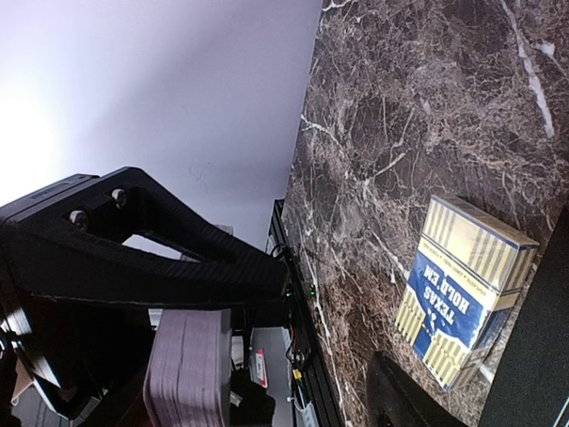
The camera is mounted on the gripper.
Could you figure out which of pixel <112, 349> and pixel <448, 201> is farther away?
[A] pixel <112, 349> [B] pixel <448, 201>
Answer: [B]
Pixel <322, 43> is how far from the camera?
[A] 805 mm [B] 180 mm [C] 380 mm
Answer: [C]
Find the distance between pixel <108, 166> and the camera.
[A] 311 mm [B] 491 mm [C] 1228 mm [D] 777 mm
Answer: [B]
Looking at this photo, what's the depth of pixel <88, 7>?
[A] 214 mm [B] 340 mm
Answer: [B]
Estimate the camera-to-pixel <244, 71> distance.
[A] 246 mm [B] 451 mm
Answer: [B]
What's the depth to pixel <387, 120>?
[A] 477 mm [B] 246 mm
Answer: [B]
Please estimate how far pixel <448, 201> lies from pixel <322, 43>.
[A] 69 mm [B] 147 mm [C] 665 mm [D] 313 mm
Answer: [D]
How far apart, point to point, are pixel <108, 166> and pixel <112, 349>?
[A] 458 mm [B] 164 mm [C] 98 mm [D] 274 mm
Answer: [A]
